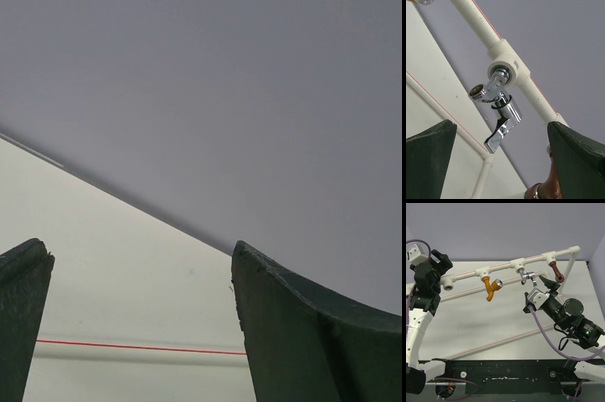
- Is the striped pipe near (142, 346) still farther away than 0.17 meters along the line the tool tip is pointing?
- no
